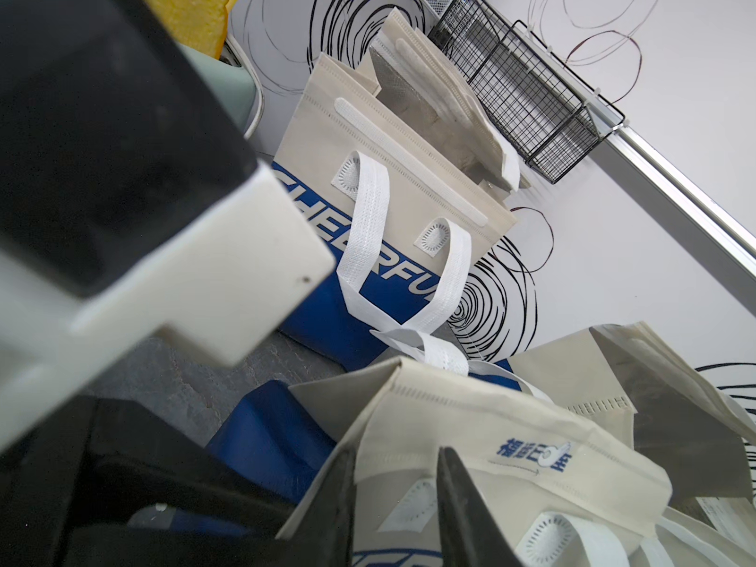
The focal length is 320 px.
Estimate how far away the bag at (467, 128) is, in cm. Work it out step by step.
True span ≈ 16.9 cm
Edges: (372, 40), (519, 176)
Span in pixels = √((519 − 372)² + (176 − 40)²) = 200 px
Depth = focal length × true span ÷ span in pixels = 320 × 16.9 ÷ 200 = 27.0 cm
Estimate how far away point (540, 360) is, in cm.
26.0
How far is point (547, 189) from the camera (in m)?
0.59
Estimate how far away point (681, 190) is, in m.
0.44
